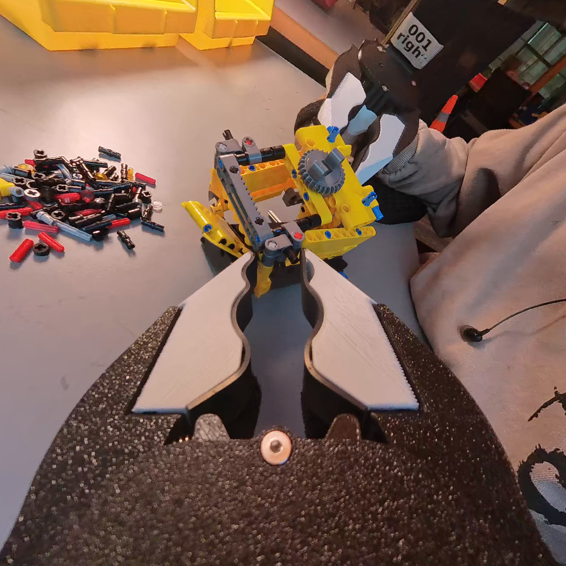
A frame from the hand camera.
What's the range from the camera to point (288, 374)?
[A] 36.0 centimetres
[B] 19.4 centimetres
[B] 19.4 centimetres
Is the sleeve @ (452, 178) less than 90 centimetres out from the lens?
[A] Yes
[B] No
[A] Yes
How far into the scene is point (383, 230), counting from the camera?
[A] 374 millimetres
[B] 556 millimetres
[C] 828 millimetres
[A] 374 millimetres
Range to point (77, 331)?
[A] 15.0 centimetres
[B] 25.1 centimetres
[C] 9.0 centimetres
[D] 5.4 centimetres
[A] 15.0 centimetres
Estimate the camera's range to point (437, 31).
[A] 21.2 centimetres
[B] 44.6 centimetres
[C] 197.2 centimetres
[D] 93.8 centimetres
[A] 21.2 centimetres
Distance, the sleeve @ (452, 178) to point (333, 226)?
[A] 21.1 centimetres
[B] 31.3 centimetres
[B] 31.3 centimetres
